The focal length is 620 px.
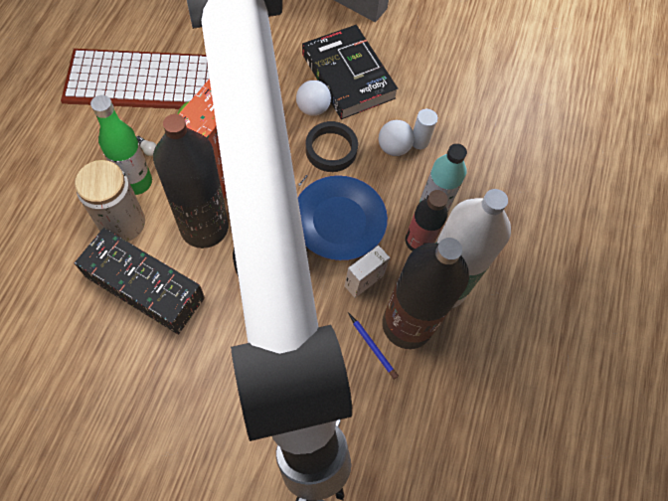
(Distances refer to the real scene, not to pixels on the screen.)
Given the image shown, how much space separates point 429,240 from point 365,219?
0.434ft

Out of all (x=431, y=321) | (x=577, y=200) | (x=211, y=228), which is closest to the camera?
(x=431, y=321)

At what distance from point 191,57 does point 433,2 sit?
1.770 ft

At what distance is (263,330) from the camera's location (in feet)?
1.80

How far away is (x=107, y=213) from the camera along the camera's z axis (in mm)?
984

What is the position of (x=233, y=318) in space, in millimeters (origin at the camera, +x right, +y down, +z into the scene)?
(-170, 115, 1046)

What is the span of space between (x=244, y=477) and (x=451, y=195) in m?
0.57

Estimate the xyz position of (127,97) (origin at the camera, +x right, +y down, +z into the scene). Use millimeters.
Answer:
(-399, -296, 1196)

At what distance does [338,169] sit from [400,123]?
0.14 metres

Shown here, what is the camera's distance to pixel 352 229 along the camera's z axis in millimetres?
1124

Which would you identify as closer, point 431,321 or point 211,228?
point 431,321

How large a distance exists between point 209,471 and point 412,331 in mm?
376

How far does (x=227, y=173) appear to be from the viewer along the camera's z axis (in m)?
0.58

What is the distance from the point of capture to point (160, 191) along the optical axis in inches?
44.74

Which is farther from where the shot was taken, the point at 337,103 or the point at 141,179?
the point at 337,103

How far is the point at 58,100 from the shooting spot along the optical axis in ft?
3.95

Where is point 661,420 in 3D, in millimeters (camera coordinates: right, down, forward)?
(527, 274, 1021)

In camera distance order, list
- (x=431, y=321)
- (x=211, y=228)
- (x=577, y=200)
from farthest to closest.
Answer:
(x=577, y=200)
(x=211, y=228)
(x=431, y=321)

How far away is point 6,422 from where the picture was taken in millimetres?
955

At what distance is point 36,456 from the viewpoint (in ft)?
3.08

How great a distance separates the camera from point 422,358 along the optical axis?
1.04 m

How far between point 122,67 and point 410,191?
61.9 cm

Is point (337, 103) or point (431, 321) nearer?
point (431, 321)
